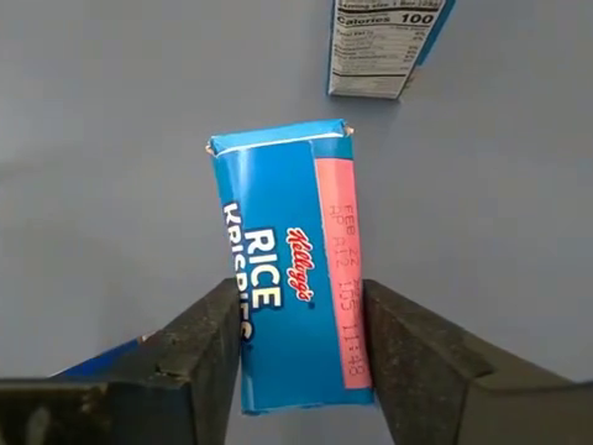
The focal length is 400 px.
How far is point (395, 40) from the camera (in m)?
0.162
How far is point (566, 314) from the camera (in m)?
0.200
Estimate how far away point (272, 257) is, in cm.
9.7
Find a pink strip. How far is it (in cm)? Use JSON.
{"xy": [332, 168], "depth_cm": 9.6}
